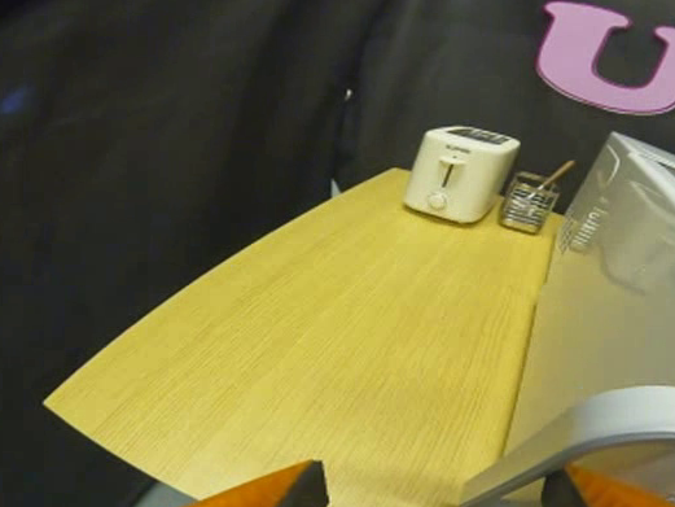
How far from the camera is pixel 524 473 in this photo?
12.2cm

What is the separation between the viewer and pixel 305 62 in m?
0.650

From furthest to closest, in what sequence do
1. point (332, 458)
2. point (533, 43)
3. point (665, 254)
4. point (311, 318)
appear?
point (533, 43)
point (311, 318)
point (332, 458)
point (665, 254)

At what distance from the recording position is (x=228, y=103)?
569mm

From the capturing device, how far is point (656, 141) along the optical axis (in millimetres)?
540

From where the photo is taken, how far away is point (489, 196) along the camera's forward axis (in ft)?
1.912

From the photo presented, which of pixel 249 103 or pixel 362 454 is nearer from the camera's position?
pixel 362 454

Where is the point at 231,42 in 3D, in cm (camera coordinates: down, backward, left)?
(-34.1, -50.4, 16.8)

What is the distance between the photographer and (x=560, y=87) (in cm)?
60.7

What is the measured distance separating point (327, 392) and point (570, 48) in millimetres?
714

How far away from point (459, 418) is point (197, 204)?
520 mm

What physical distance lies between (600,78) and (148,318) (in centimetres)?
76.2

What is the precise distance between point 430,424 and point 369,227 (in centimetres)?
34.1

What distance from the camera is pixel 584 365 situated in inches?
7.97

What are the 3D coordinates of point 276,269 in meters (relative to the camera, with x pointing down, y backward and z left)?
(0.017, -0.448, 0.067)

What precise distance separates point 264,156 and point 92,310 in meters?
0.402

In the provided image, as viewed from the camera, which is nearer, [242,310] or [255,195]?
[242,310]

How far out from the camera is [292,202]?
0.863m

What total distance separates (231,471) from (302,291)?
222 mm

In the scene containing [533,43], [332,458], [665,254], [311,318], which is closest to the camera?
[665,254]

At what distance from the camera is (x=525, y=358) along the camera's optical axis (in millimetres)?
358

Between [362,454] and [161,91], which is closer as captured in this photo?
[362,454]

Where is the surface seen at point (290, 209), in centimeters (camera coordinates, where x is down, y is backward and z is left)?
(-10.6, -86.8, 10.0)
